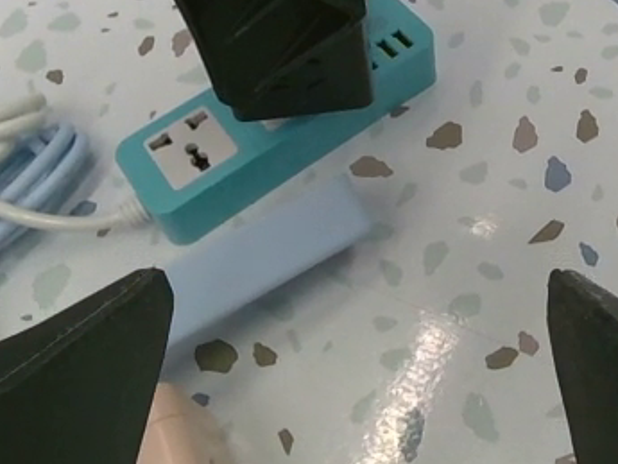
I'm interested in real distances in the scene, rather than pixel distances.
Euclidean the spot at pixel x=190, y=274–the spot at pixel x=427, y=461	5 in
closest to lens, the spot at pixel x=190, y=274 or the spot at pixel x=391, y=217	The spot at pixel x=190, y=274
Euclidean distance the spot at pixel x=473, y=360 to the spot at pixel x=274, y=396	3 in
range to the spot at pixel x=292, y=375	12 in
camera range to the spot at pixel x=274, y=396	12 in
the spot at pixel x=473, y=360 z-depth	11 in
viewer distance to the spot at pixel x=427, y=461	11 in
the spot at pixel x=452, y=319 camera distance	12 in
